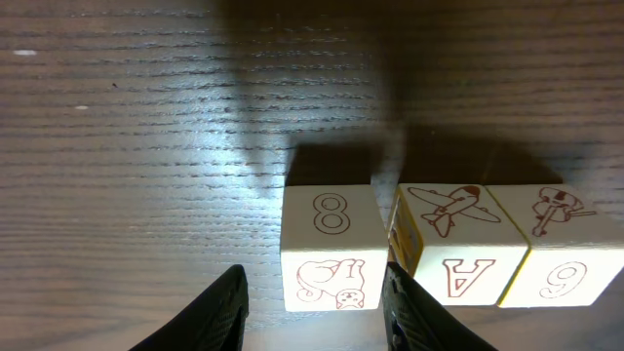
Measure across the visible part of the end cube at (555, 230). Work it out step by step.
Physical span ≈ 4.0 cm
Opposite edges: (554, 185), (558, 306)
Span in pixels = √((558 - 554)² + (306 - 185)²) = 121 px
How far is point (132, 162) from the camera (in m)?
0.103
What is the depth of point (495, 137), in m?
0.100
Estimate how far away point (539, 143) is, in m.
0.102
